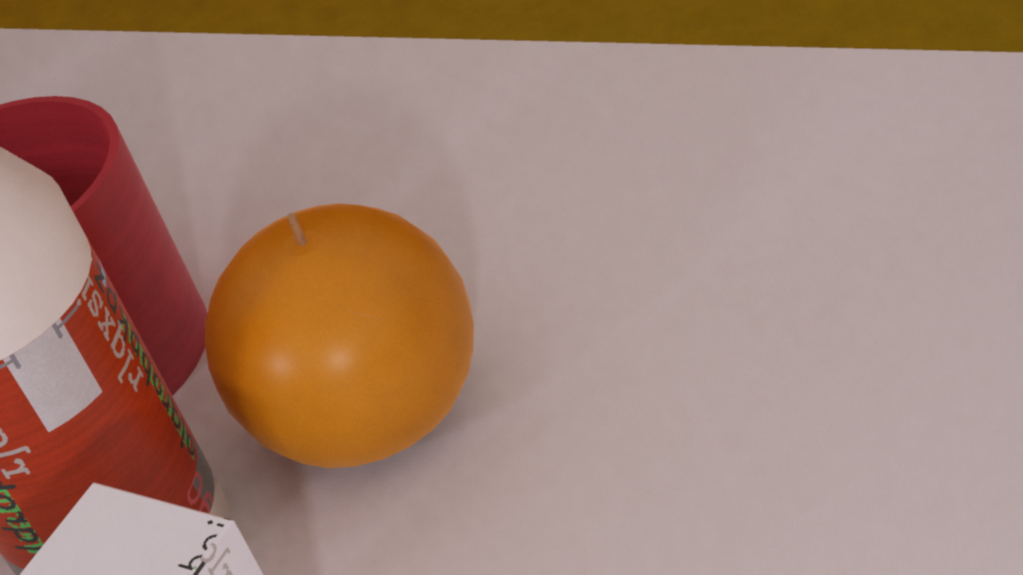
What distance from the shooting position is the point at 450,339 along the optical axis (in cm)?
43.2

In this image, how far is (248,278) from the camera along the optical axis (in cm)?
42.8

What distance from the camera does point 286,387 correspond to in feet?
1.370

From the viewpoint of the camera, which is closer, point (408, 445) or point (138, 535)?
point (138, 535)

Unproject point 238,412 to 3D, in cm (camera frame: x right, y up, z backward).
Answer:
(-7.7, -3.5, -43.4)

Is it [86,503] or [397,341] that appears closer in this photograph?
[86,503]

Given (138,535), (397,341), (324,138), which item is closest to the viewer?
(138,535)

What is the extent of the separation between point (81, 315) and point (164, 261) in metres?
0.116

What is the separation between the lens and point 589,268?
50.5 centimetres

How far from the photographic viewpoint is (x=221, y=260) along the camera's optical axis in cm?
55.4

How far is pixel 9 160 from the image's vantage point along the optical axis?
14.72 inches

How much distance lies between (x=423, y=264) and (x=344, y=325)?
0.102 ft

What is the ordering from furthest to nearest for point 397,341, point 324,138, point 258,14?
point 258,14
point 324,138
point 397,341

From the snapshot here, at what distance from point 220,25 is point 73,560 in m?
2.381

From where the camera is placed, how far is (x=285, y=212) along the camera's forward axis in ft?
1.862

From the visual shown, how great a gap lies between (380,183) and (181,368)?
0.108m

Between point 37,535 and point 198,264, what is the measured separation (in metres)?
0.167

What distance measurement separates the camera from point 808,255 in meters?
0.486

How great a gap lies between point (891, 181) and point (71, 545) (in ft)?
0.952

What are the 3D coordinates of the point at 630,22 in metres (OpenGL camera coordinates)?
(0.183, 0.405, -2.345)

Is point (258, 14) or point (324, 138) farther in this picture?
point (258, 14)

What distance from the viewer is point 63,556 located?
0.340 m

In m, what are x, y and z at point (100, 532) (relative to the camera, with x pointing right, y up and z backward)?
(-0.092, -0.055, -0.343)
